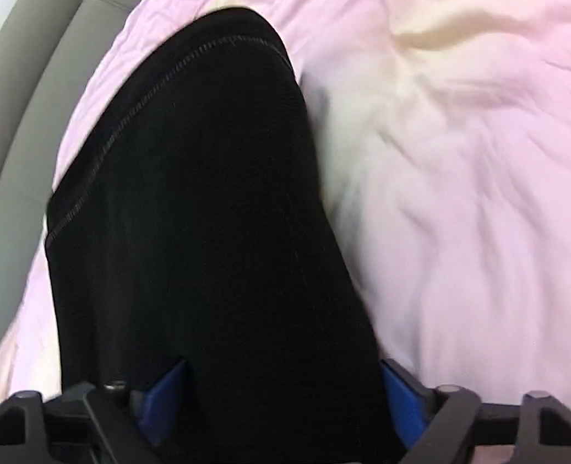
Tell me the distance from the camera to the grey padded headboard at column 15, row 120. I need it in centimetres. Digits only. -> 113.0
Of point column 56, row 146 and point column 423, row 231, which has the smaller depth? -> point column 423, row 231
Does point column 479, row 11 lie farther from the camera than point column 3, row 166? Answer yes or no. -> No.
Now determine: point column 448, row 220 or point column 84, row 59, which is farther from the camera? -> point column 84, row 59
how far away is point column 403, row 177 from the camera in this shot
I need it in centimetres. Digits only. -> 22.7
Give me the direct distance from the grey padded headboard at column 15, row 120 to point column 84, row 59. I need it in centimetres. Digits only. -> 31.8
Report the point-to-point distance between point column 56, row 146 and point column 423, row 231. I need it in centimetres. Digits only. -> 128.7
